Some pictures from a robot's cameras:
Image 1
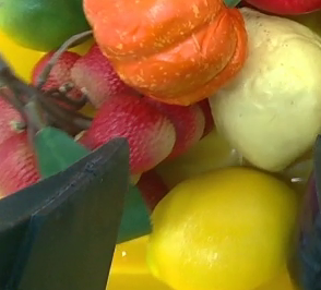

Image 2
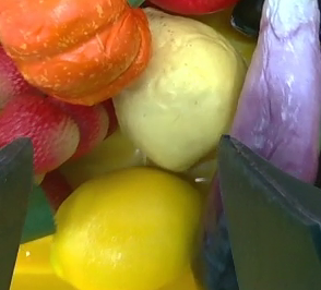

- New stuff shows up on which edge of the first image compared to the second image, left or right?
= left
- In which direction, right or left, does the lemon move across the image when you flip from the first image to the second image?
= left
